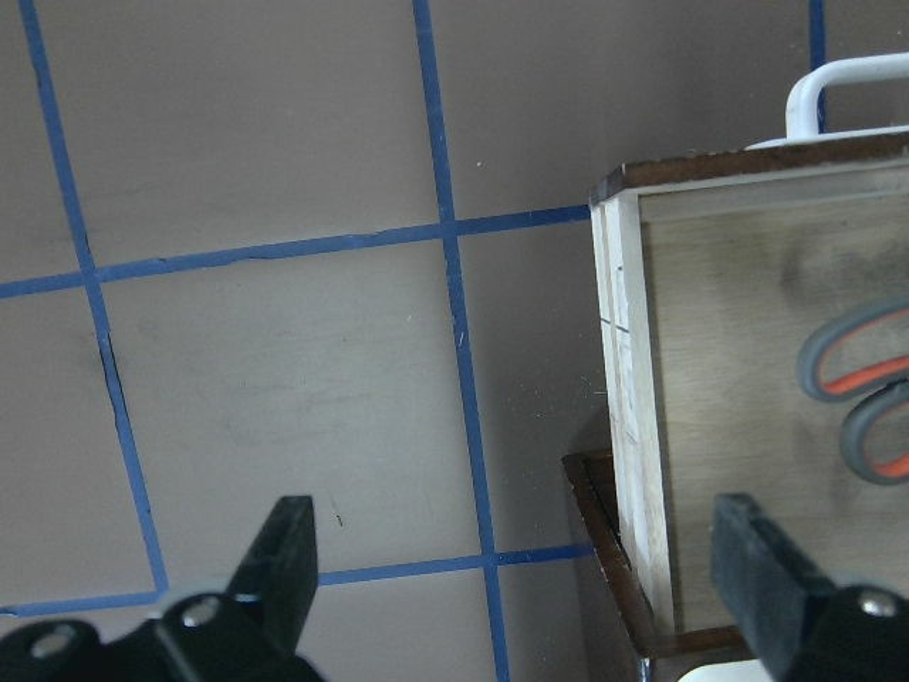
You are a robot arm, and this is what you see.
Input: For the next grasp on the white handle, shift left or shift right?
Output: right
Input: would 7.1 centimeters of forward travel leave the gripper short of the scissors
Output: yes
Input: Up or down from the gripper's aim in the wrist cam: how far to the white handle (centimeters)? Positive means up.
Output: +12.5
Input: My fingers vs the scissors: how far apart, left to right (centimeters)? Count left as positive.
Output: -19.1
